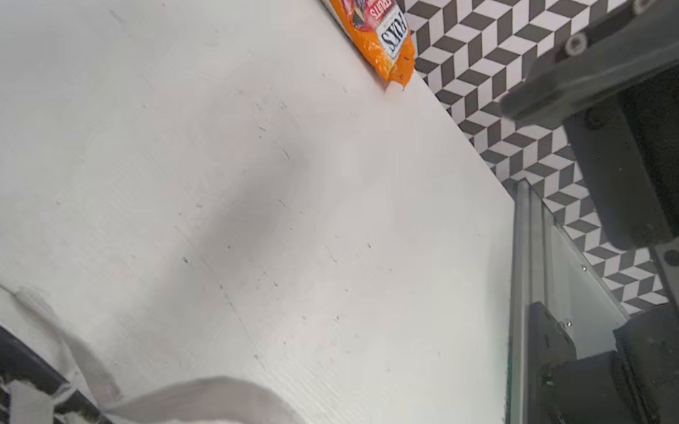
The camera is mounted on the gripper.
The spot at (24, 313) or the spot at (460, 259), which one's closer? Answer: the spot at (24, 313)
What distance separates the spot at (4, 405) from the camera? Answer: 13.8 centimeters
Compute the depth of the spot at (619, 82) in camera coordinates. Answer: 12.6 centimeters
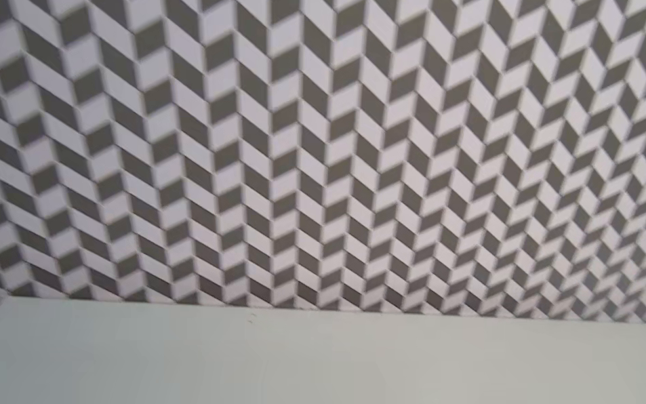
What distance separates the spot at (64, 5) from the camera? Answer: 41.6 centimeters
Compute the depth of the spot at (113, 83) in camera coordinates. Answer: 44.3 centimeters
